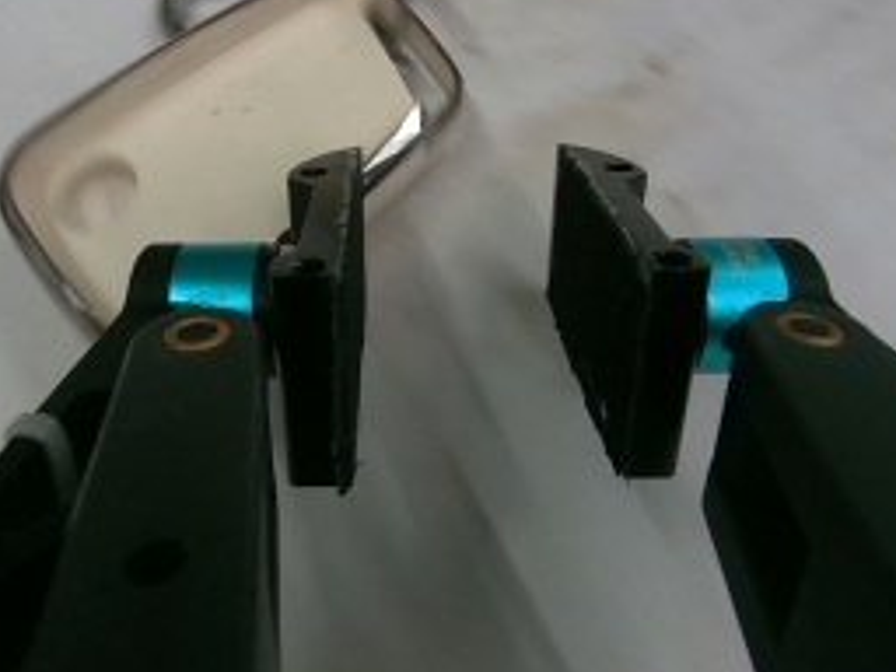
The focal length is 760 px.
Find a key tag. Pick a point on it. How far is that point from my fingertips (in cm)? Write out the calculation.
Where the fingertips would meet: at (458, 299), depth ≈ 11.2 cm
Key tag: at (313, 71), depth ≈ 12.7 cm
Forward = object depth − fingertip depth = 12.7 − 11.2 = 1.5 cm
Right of the fingertips ≈ -2.3 cm
Down from the fingertips ≈ -3.7 cm
Distance = √(forward² + right² + down²) = √(1.5² + (-2.3)² + (-3.7)²) = 4.6 cm
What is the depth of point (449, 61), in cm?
12.8
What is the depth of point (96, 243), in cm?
11.7
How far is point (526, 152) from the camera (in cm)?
12.1
